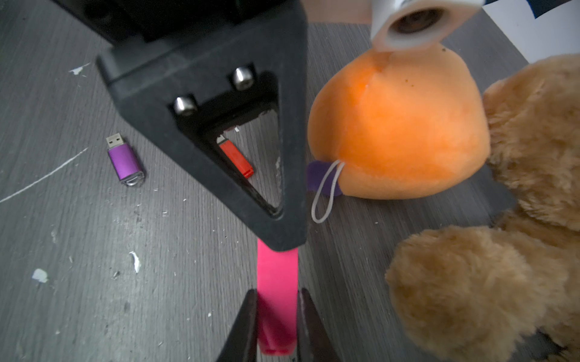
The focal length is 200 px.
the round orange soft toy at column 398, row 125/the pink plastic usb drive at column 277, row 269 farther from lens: The round orange soft toy.
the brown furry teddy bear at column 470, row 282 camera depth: 10 cm.
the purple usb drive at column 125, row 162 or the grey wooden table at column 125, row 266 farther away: The purple usb drive.
